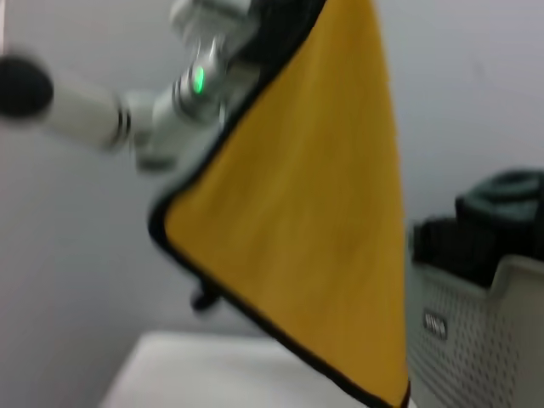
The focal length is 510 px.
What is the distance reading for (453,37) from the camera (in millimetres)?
666

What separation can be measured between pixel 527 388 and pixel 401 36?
0.453 meters

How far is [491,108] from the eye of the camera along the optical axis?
681 mm

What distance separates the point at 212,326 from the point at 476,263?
0.371m

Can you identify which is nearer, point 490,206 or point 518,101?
point 490,206

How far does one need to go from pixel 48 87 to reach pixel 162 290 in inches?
13.87

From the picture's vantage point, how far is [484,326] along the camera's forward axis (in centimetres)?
41.6

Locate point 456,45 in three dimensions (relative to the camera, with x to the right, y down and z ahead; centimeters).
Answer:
(22.9, -20.6, 66.7)

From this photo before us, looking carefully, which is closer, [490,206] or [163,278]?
[490,206]

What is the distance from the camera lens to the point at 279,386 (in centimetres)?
56.9

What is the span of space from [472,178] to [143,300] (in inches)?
18.33

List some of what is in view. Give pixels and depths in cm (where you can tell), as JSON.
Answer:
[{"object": "towel", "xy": [314, 221]}, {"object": "storage box", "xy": [476, 331], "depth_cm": 42.7}]

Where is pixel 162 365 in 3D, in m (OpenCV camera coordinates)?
(-0.135, 0.188, 0.610)

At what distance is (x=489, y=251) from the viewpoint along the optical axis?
44.8 centimetres

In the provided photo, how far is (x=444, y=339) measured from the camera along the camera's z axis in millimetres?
472

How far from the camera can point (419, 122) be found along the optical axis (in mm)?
679

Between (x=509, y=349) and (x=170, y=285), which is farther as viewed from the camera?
(x=170, y=285)

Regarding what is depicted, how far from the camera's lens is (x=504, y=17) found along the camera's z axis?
66.5 centimetres
